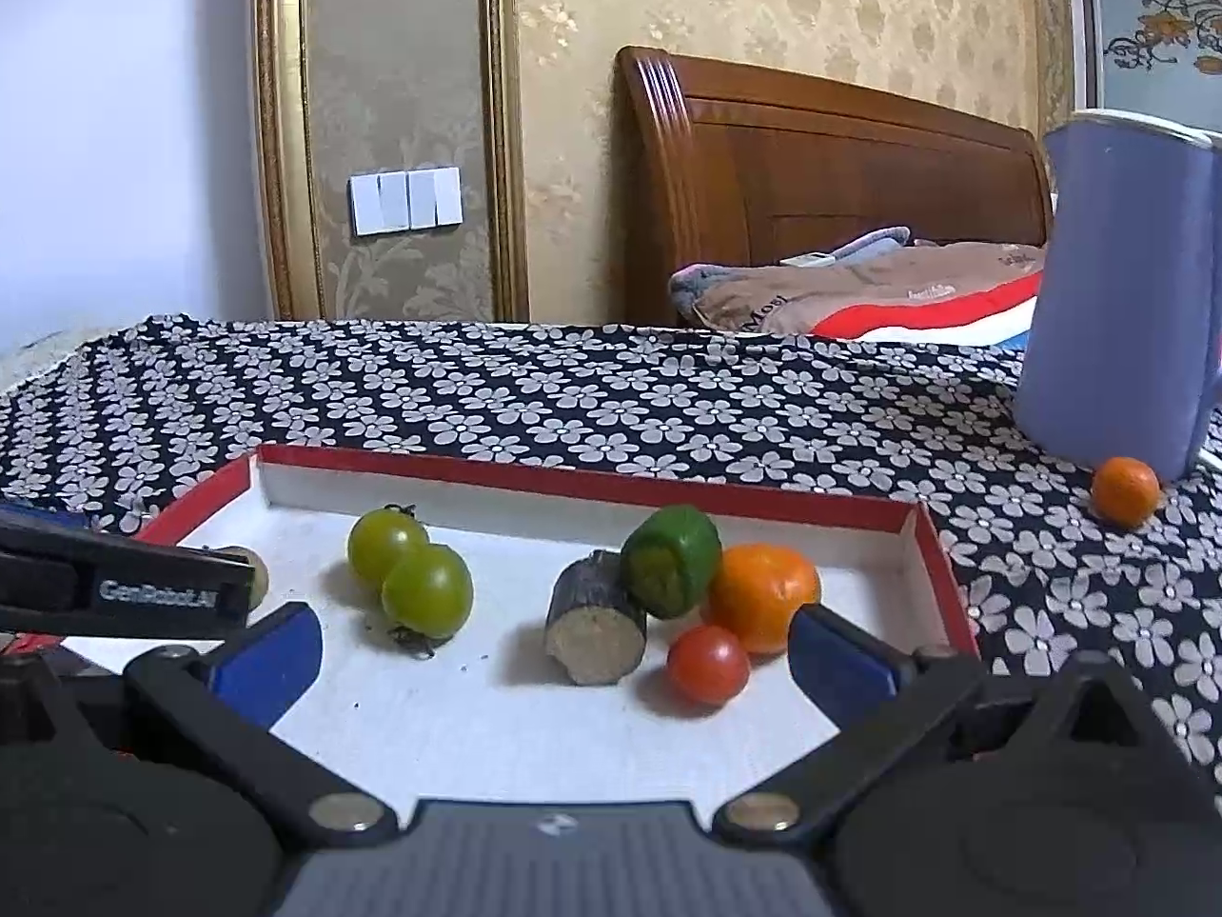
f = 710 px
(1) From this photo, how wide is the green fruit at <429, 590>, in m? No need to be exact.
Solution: 0.03
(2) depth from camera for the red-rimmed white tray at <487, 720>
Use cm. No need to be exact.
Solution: 22
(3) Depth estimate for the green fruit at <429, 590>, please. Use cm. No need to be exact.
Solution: 25
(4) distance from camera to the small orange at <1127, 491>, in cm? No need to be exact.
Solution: 29
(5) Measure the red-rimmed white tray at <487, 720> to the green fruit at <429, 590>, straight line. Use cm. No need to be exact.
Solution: 5
